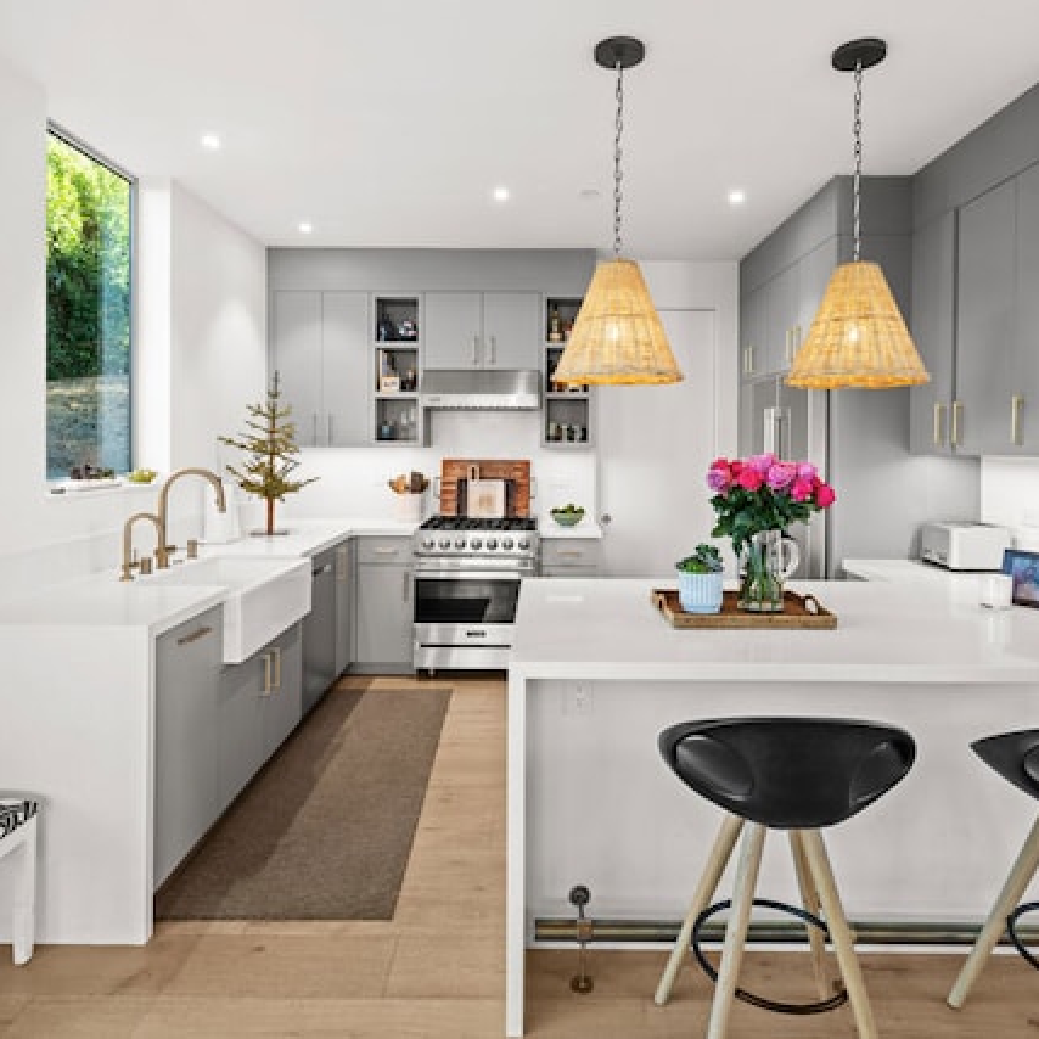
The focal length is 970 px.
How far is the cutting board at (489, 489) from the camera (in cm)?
605.5
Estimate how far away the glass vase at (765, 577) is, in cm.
266.4
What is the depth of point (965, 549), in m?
3.820
